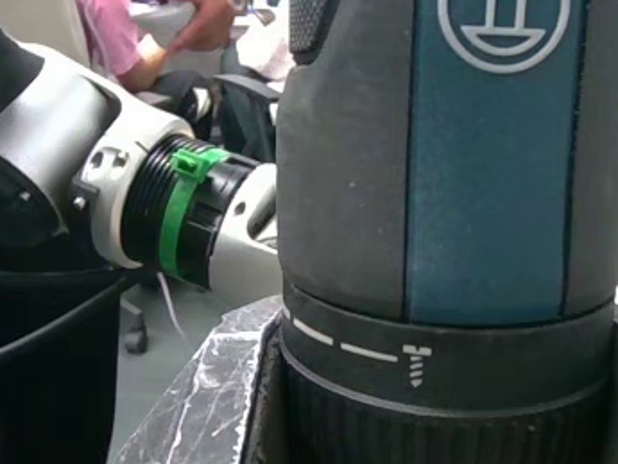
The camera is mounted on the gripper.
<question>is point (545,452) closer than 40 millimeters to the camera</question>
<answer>No</answer>
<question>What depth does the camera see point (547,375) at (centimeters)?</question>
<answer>About 6.8 centimeters</answer>
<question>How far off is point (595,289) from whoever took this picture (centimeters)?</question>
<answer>About 6.8 centimeters</answer>
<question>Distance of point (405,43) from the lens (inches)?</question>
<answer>About 2.5 inches</answer>
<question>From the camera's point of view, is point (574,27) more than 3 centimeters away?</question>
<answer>Yes</answer>
